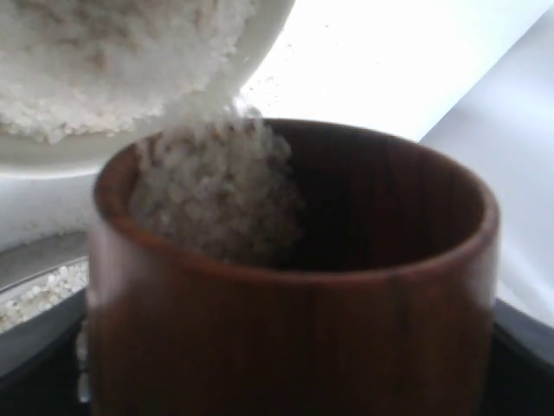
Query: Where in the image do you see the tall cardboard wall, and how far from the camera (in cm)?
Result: Not visible
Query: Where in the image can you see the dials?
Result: Dials not found
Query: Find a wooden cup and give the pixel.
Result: x=294, y=313
